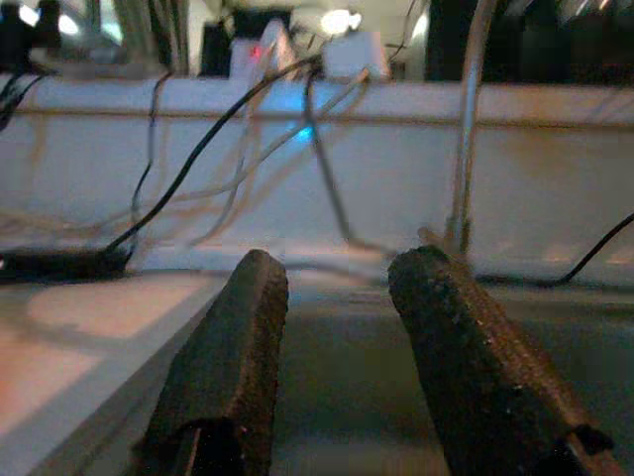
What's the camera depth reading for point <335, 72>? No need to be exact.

About 43 cm.

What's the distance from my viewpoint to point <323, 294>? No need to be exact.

About 44 cm.

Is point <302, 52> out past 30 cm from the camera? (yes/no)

Yes.

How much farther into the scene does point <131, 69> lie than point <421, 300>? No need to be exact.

About 36 cm.

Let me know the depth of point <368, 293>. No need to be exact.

About 45 cm.

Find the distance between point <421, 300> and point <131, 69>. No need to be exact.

About 46 cm.

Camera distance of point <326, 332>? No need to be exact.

About 40 cm.

